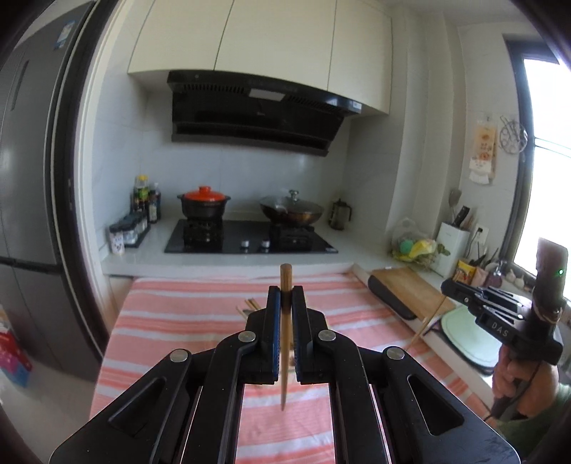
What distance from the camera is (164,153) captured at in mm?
1047

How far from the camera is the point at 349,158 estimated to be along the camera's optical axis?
1343mm

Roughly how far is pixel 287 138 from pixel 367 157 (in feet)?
1.565

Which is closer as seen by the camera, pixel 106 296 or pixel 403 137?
pixel 106 296

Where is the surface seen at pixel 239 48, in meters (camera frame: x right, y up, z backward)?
(-0.182, 0.775, -0.652)

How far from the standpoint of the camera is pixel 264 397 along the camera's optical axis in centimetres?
36.4

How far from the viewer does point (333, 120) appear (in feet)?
3.496

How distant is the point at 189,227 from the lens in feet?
3.038

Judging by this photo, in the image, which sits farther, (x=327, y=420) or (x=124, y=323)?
(x=124, y=323)

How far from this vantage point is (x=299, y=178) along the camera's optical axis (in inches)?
53.01

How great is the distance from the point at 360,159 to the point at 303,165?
0.355 metres

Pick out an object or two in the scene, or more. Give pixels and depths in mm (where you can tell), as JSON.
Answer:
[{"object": "striped table", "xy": [170, 321], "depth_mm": 517}, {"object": "wooden chopstick", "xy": [284, 343]}]

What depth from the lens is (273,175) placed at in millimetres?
1291

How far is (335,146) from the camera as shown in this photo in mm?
1340

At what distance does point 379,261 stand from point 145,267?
3.228ft

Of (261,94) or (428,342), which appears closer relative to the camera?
(428,342)

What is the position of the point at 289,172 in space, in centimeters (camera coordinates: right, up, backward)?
(3.6, 39.0, -131.5)

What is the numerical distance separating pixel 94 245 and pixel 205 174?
0.754 metres
